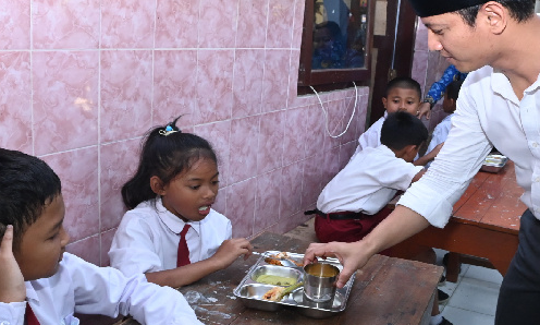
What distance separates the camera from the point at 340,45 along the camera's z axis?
3951mm

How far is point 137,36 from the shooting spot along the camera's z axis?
2182 millimetres

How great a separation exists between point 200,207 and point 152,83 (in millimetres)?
570

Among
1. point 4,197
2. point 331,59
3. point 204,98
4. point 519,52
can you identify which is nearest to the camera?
point 4,197

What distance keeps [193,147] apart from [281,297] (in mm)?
756

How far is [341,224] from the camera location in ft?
9.90

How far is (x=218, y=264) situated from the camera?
1740 millimetres

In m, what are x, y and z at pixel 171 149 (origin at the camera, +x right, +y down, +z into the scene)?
(-0.35, -0.05, 2.06)

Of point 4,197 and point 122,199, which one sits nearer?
point 4,197

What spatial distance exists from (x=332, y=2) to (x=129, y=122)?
2022mm

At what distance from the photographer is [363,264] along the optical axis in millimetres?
1674

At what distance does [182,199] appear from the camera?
2051mm

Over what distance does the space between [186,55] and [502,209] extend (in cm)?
162

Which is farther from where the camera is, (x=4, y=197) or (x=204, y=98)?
(x=204, y=98)

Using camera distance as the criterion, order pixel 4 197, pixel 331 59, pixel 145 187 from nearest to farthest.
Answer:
pixel 4 197 → pixel 145 187 → pixel 331 59

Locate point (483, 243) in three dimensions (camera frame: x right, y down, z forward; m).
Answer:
(0.94, 0.36, 2.40)

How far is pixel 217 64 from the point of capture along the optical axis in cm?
263

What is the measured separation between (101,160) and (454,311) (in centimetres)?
236

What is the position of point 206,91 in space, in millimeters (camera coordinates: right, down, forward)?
(-287, -325, 2598)

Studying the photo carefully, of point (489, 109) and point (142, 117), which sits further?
point (142, 117)

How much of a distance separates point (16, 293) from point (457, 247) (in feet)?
6.26

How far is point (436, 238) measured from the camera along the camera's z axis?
254cm

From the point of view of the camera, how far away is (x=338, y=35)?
3.90 metres
